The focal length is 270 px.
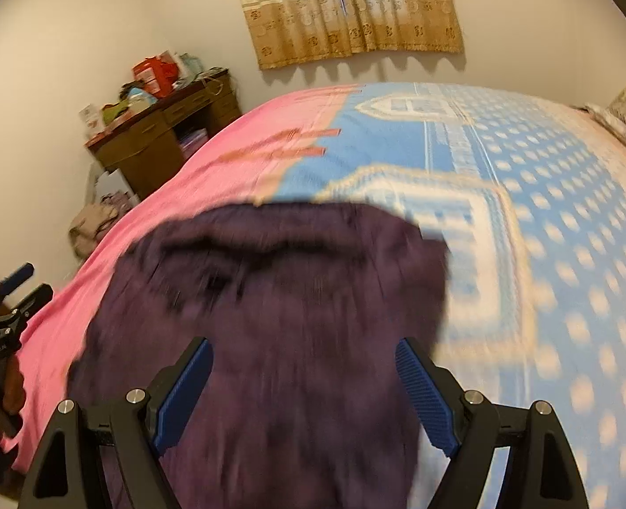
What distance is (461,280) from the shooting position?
10.39 inches

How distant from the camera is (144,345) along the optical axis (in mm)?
267

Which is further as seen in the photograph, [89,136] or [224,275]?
[89,136]

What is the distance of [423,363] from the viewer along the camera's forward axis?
0.086 m

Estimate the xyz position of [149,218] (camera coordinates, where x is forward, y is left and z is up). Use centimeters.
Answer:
(50.7, 34.8, 8.1)

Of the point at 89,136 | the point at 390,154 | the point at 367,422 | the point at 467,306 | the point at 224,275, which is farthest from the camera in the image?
the point at 89,136

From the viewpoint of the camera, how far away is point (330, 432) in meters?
0.167

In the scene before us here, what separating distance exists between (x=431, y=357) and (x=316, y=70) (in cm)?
209.7

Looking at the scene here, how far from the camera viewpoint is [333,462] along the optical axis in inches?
5.94

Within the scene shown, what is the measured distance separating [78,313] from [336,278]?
467mm

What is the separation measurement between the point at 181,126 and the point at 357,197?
1.912 metres

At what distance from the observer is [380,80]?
1631mm

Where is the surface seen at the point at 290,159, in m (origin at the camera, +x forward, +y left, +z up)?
(0.555, 0.046, 0.202)

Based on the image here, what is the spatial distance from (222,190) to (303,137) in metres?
0.252

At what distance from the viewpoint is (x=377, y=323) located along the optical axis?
0.223m

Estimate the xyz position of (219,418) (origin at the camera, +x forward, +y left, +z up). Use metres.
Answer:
(0.195, 0.080, -0.141)

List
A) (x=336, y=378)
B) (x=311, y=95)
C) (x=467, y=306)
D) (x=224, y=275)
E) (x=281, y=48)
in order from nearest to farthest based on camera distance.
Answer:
(x=336, y=378) < (x=467, y=306) < (x=224, y=275) < (x=311, y=95) < (x=281, y=48)

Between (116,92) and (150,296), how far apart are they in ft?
7.043

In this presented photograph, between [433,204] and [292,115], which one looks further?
[292,115]

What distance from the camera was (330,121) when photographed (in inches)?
27.12

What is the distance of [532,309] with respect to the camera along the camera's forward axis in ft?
0.699

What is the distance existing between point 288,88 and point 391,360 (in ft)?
7.254
